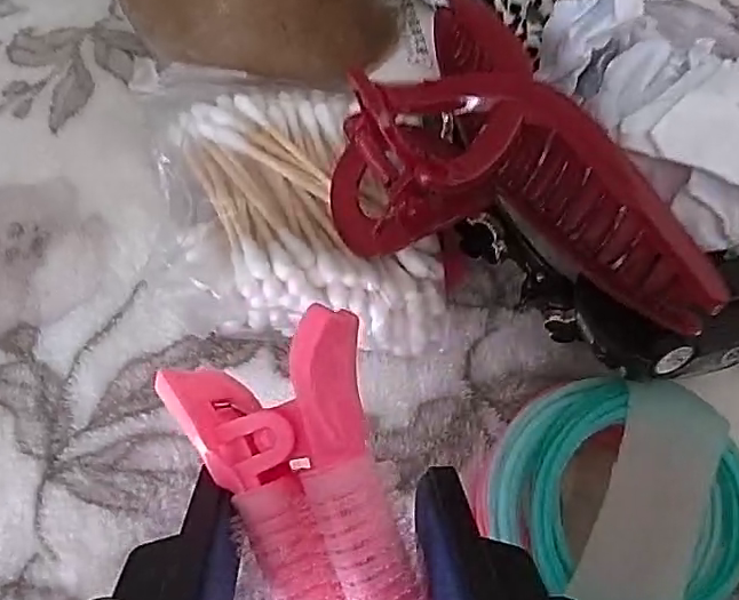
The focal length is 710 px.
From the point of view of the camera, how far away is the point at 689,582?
0.474 feet

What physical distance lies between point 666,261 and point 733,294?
3.1cm

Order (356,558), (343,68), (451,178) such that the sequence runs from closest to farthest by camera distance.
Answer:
1. (356,558)
2. (451,178)
3. (343,68)

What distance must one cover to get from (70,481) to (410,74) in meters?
0.15

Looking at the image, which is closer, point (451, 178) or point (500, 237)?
point (451, 178)

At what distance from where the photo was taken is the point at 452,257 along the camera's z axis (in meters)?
0.20

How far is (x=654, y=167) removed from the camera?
0.499ft

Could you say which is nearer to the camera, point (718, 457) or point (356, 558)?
point (356, 558)

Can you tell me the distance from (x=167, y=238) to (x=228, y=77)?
0.163 ft

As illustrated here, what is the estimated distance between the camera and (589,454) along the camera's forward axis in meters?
0.16

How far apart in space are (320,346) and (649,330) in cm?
8.1

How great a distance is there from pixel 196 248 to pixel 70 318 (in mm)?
40

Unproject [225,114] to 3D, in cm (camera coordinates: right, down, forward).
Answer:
(-3.8, -5.0, 18.1)

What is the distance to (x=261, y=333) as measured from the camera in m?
0.18

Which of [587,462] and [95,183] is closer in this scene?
[587,462]

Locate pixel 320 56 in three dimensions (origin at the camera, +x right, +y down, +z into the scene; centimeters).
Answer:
(-1.3, -7.0, 19.2)

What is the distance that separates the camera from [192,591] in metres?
0.08

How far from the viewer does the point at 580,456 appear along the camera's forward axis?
157 mm

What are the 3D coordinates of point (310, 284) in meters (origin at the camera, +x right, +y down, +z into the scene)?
(-0.014, -0.004, 0.163)

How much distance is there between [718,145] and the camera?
149mm

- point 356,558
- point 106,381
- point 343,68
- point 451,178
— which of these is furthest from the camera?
point 343,68

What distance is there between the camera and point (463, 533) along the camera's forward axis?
9.6 centimetres

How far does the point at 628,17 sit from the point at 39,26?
0.688ft
